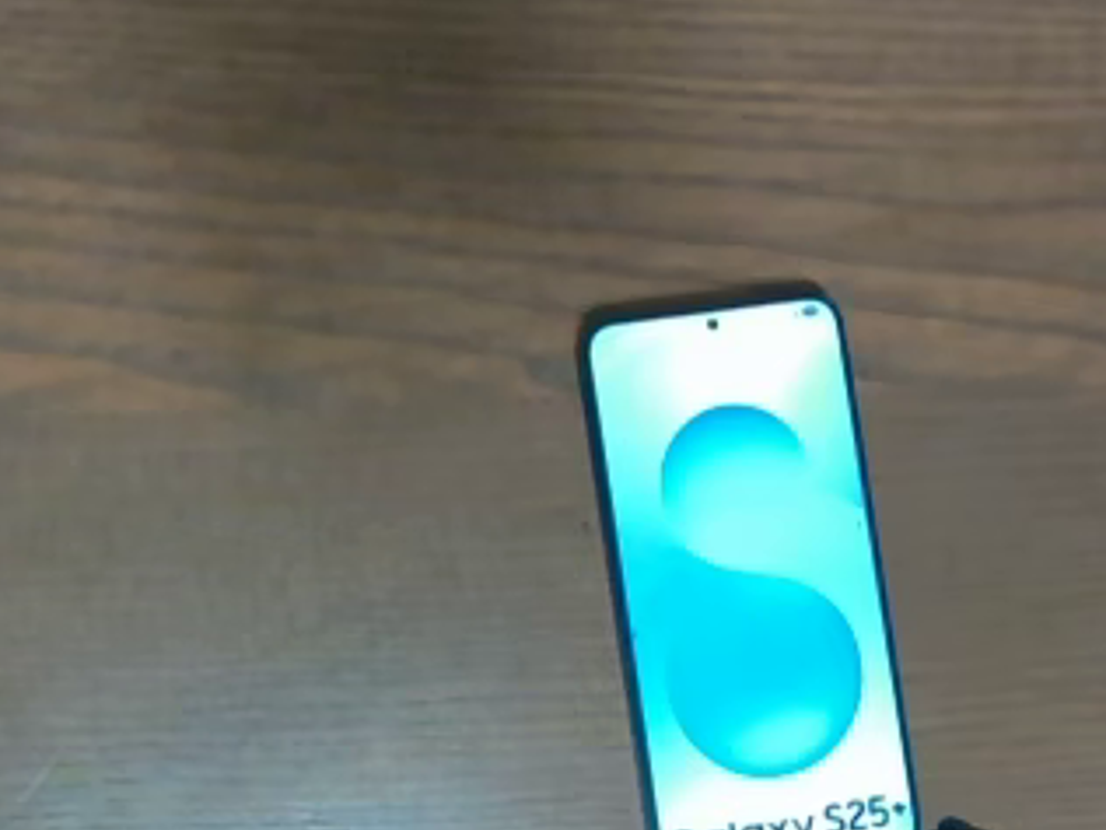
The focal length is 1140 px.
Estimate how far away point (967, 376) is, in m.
0.330
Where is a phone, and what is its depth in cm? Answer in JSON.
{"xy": [712, 372], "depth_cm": 31.3}
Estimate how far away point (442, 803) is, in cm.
30.7
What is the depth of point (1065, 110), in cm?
33.9
